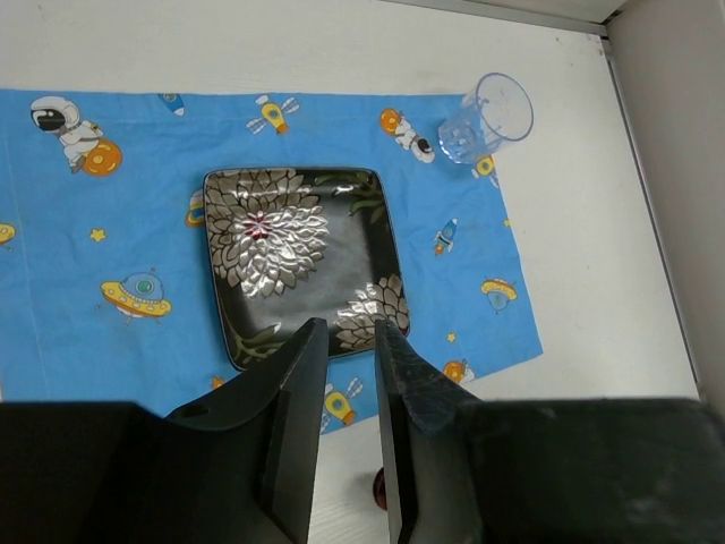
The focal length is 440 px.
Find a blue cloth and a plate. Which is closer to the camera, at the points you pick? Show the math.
Blue cloth: pixel (84, 229), depth ~ 37.8 cm
Plate: pixel (300, 237), depth ~ 44.9 cm
Comparison: 37.8 < 44.9
Answer: blue cloth
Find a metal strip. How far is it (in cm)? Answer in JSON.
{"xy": [574, 25], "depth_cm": 74.4}
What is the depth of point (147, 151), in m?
0.411
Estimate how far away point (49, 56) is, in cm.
39.2
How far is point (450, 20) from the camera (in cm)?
61.1
